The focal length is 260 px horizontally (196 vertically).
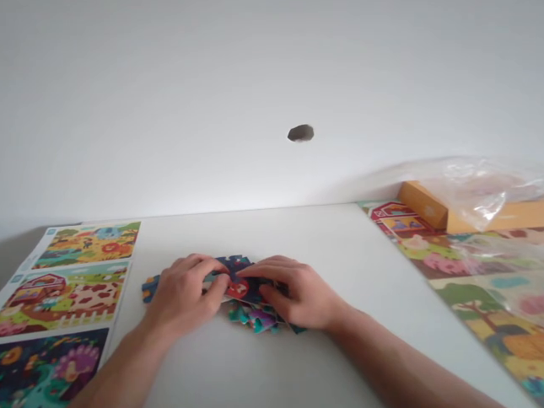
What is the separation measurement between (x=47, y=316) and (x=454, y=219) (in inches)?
24.49

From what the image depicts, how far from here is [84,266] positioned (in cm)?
40.9

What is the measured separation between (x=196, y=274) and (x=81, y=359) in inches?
6.66

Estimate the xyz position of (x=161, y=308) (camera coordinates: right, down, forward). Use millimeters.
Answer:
(-124, 151, 302)

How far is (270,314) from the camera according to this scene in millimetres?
349

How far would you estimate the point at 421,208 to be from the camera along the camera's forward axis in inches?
21.19

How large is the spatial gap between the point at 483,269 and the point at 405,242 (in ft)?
0.339

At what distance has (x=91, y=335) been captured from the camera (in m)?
0.325

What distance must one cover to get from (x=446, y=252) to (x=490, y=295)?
8.9 centimetres

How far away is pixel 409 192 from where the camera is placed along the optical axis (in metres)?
0.557

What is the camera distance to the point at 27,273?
0.390m

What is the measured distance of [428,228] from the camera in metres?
0.517

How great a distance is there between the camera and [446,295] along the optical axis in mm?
400

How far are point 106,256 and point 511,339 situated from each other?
550 millimetres

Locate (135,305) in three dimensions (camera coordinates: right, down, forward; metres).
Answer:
(-0.183, 0.176, 0.358)

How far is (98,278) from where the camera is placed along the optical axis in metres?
0.391

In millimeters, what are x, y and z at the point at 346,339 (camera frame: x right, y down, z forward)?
(73, 181, 308)

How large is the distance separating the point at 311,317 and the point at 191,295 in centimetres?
13.6
